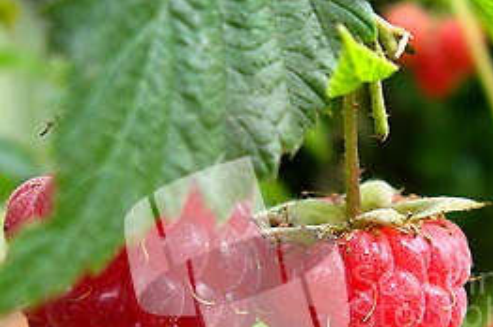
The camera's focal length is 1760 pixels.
The raspberry stem @ (350,155) vs pixel (155,132): is the first one farther from the camera?
A. Yes B. No
Answer:
A
What's the camera's distance to the red raspberry @ (386,322)?
A. 0.171 m B. 0.096 m
Answer:
A
the camera and pixel (157,316) less than 0.24 m apart?
A. No B. Yes
Answer:
B
Find the depth of pixel (290,19).
A. 0.077 m B. 0.151 m
Answer:
B
Let me check the distance from the red raspberry @ (386,322) to the raspberry stem @ (350,155).
A. 0.017 m B. 0.029 m C. 0.050 m
Answer:
A
